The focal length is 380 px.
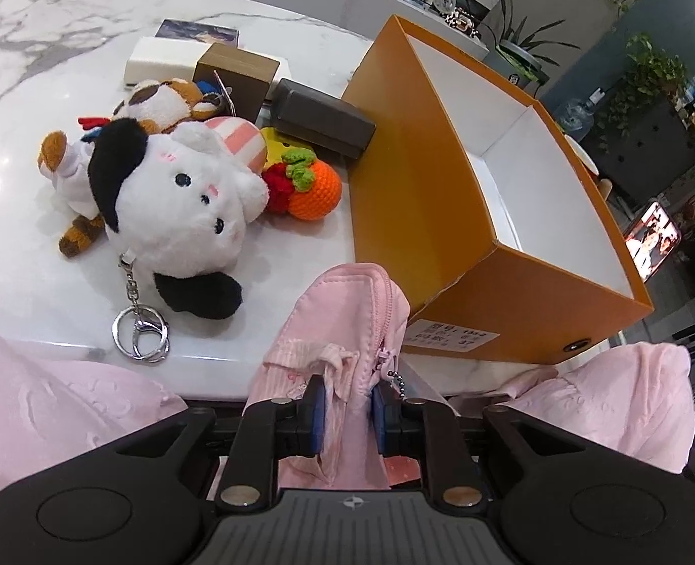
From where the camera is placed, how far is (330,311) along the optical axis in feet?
0.498

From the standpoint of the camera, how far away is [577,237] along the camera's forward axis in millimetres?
325

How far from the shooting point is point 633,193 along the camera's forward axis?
2.531 meters

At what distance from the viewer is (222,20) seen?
383 millimetres

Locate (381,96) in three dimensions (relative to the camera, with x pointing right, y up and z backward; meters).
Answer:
(0.027, 0.150, -0.280)

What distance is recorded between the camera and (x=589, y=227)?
1.022 ft

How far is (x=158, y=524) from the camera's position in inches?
1.84

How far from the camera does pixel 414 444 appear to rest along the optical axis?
92 mm

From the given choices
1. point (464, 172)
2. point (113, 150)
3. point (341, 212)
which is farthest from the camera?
point (341, 212)

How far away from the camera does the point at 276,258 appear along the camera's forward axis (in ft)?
0.792

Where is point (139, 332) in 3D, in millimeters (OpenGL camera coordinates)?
(-108, -25, -176)

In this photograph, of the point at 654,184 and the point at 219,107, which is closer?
the point at 219,107

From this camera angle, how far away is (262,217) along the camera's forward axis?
0.253m

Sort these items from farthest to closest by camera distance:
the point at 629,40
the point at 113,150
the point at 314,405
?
the point at 629,40
the point at 113,150
the point at 314,405

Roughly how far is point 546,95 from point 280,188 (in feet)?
8.622

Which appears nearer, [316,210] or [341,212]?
[316,210]

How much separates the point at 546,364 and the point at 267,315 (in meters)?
0.249

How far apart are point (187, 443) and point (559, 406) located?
0.820 ft

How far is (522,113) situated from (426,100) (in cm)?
26.6

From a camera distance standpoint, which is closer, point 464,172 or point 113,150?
point 113,150

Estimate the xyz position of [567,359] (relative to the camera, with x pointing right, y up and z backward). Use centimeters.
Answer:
(20.2, -7.0, -30.2)

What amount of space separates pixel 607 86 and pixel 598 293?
2.730 m

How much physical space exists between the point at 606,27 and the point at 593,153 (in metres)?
0.982
